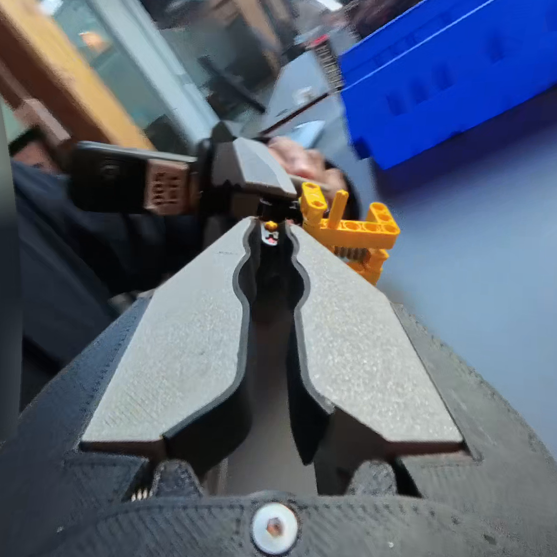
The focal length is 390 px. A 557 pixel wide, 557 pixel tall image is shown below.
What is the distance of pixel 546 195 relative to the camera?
0.876 ft

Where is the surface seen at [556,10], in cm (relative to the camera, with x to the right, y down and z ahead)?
(23.0, -22.3, 31.4)

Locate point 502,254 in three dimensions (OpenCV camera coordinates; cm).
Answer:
(14.4, -1.6, 25.1)

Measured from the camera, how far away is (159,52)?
4.581 m

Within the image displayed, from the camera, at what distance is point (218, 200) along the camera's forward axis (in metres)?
0.250

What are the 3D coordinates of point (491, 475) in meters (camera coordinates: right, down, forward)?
(0.033, 0.030, 0.062)

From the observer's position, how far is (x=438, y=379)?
0.252 feet

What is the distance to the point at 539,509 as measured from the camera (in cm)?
5.8

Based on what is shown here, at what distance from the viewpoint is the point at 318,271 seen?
0.107 metres

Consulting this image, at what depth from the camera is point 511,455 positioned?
64 millimetres

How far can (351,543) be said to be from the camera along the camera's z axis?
50mm

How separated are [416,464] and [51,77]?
1170 mm

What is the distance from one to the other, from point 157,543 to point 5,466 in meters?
0.030

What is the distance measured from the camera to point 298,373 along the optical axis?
0.261 feet
